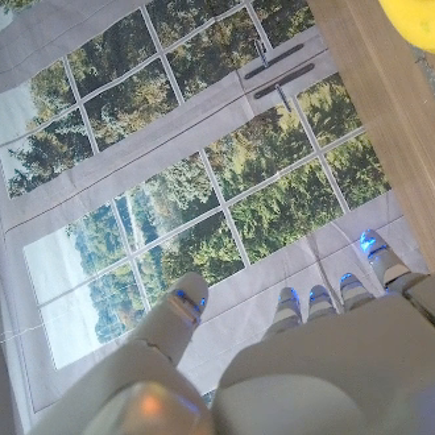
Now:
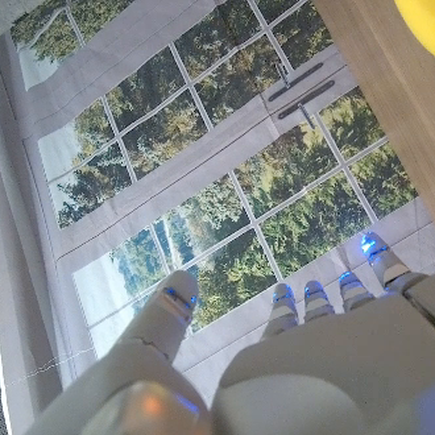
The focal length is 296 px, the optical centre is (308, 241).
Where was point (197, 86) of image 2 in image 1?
[169, 56]
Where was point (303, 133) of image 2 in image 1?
[279, 116]
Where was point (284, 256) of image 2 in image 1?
[252, 241]
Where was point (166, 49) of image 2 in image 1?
[137, 12]
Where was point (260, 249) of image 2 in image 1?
[228, 233]
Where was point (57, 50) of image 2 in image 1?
[12, 0]
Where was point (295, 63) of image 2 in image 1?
[275, 42]
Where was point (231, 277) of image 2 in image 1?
[196, 260]
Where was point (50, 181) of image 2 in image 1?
[1, 145]
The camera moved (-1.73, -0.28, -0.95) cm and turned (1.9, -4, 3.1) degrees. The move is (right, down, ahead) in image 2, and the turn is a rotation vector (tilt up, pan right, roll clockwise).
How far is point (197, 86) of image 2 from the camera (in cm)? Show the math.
Match in image 1: (169, 56)
Lens distortion: small, but non-square pixels can throw off triangulation
Depth by eye ≈ 63.8 cm
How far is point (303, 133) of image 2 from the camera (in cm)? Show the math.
Match in image 1: (279, 116)
Lens distortion: small, but non-square pixels can throw off triangulation
Depth by eye ≈ 57.3 cm
